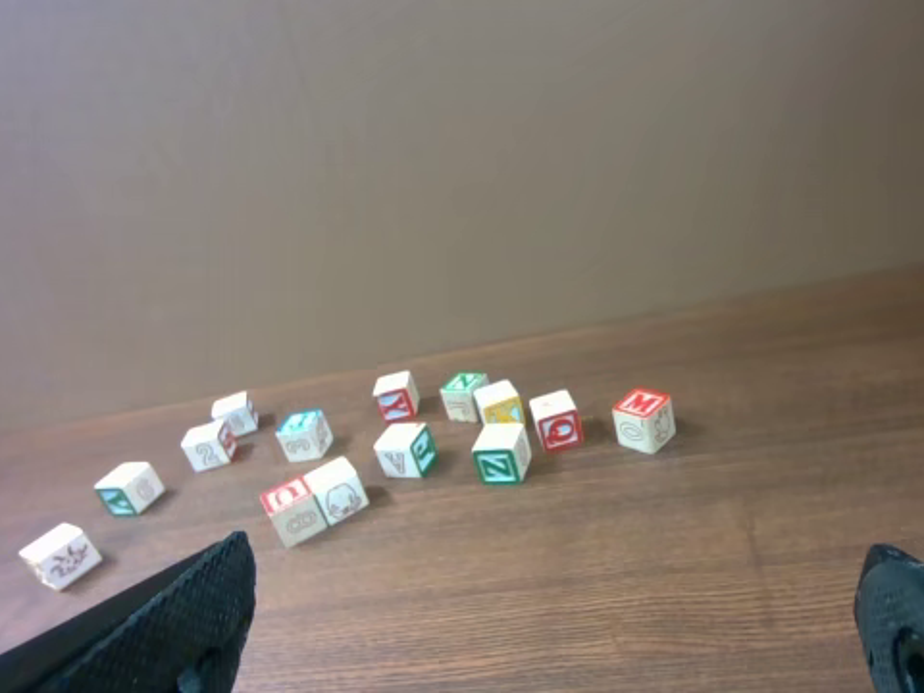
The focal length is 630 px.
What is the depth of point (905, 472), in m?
0.36
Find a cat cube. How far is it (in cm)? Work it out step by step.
Position in the image: (58, 557)
Edge pixels: (44, 534), (76, 577)
Span in the image = sqrt((76 - 44)**2 + (577 - 534)**2) = 54 px
Physical span ~ 3.8 cm
Distance = focal length * physical span / span in the image = 630 * 3.8 / 54 = 44.3 cm
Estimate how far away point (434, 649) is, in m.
0.32
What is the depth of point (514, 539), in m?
0.38
